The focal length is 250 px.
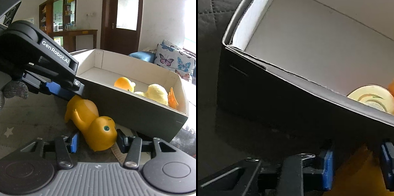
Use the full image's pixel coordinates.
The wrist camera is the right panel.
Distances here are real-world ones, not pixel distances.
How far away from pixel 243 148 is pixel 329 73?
0.378 ft

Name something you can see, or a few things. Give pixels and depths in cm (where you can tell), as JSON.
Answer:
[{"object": "pale yellow disc", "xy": [371, 98]}, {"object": "box", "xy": [304, 82], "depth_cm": 14.1}]

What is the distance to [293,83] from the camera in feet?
0.448

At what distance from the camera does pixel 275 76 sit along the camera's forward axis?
13.6cm

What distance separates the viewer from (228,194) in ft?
0.248

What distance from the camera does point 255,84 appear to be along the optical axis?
0.147 metres

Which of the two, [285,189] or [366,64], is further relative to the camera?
[366,64]

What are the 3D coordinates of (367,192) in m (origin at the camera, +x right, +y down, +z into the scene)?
(0.041, 0.058, 0.136)

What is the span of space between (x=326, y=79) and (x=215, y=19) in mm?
132

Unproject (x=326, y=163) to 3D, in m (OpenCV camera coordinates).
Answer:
(0.013, 0.030, 0.109)

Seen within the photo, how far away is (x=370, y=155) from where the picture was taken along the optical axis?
0.480ft

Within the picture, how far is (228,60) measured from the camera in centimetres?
13.8

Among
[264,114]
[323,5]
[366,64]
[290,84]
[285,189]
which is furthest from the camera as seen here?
[323,5]

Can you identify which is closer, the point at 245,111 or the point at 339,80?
the point at 245,111

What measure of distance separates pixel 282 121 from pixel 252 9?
0.083 metres

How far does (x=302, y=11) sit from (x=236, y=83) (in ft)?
0.528

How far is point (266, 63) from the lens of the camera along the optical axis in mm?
138

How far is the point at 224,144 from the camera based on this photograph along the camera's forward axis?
178 mm
